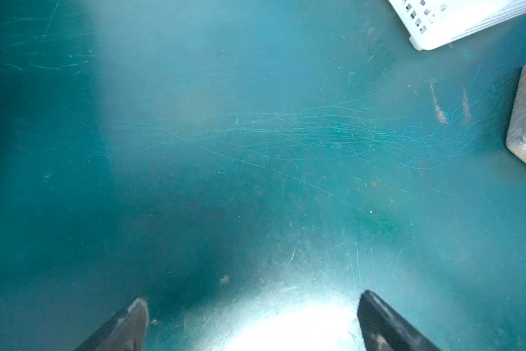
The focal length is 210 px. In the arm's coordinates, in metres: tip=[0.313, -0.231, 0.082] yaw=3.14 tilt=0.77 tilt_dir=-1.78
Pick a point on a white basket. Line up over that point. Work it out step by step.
White basket: pixel (446, 8)
Going straight down, the gripper lands at: (231, 280)
Gap right in the picture: about 0.210 m
Gap up in the picture: about 0.241 m
Picture right, in the arm's axes = (cos(yaw), sin(yaw)) = (cos(3.14), sin(3.14)) = (-1.000, 0.002)
Picture up, in the arm's axes = (-sin(yaw), cos(yaw)) = (-0.002, -1.000)
Move = gap right * picture right + gap up * picture up = 0.210 * (-1.000, 0.002) + 0.241 * (-0.002, -1.000) = (-0.210, -0.241) m
Goal = tip + move = (0.313, -0.231) + (-0.210, -0.241) = (0.103, -0.472) m
Length of the move = sqrt((-0.210)^2 + (-0.241)^2) = 0.320 m
Lined up before the move (within 0.02 m)? 0.320 >= 0.02, so no
